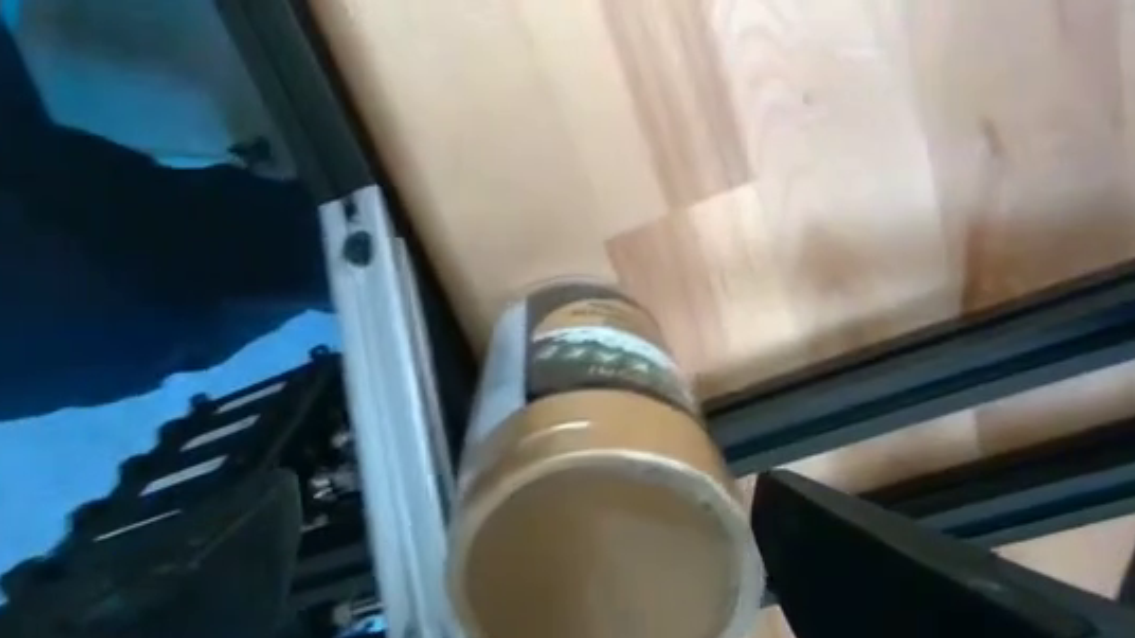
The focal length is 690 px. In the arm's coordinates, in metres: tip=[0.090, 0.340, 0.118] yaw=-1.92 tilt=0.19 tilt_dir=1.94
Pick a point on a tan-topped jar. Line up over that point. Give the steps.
Tan-topped jar: pixel (593, 539)
Going straight down, the gripper lands at: (550, 398)
Offset right in the image: about 0.009 m
Offset up in the image: about -0.020 m
Image right, in the arm's axes = (cos(yaw), sin(yaw)) = (cos(-1.92), sin(-1.92)) = (-0.342, -0.940)
Image up, in the arm's axes = (-sin(yaw), cos(yaw)) = (0.940, -0.342)
Move = offset right * image right + offset up * image up = 0.009 * (-0.342, -0.940) + (-0.020) * (0.940, -0.342) = (-0.022, -0.002) m
New position = tip + move = (0.090, 0.340) + (-0.022, -0.002) = (0.068, 0.338) m
Distance to move = sqrt((-0.022)^2 + (-0.002)^2) = 0.022 m
Lined up already (within 0.02 m)? 0.022 >= 0.02, so no
